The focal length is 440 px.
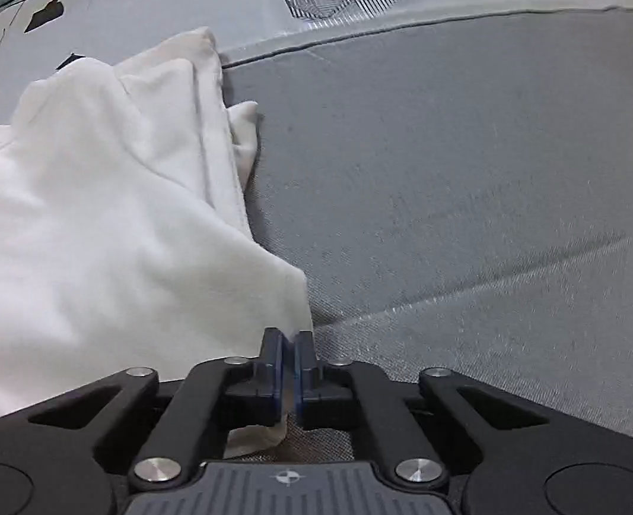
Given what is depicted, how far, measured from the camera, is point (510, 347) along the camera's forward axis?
0.627 ft

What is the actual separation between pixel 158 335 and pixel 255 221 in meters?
0.099

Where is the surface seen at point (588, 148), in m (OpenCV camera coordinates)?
(0.169, -0.064, 0.231)

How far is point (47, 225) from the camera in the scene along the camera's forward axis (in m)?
0.197

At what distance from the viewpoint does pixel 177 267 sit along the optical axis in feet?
0.519

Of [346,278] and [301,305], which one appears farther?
[346,278]

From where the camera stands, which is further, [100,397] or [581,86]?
[581,86]

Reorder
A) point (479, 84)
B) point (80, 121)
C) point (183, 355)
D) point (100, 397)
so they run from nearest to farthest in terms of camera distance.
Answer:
point (100, 397)
point (183, 355)
point (80, 121)
point (479, 84)

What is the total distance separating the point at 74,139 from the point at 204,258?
0.136m

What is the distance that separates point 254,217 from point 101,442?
0.599 feet

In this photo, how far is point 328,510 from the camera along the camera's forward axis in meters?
0.051

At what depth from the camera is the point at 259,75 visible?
0.938 feet

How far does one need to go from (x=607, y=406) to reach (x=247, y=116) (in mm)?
258

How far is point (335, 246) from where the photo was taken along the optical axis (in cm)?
22.4

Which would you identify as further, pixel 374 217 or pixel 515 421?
pixel 374 217

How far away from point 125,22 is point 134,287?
1.048 feet

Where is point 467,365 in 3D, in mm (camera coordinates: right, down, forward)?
(69, 49, 191)

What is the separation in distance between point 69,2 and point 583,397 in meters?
0.595

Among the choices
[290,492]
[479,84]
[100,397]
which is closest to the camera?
[290,492]

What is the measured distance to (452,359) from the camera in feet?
0.632

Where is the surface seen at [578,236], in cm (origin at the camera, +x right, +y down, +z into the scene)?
(14.1, -1.0, 20.9)

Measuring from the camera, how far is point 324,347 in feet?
0.664

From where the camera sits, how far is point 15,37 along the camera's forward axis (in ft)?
1.268
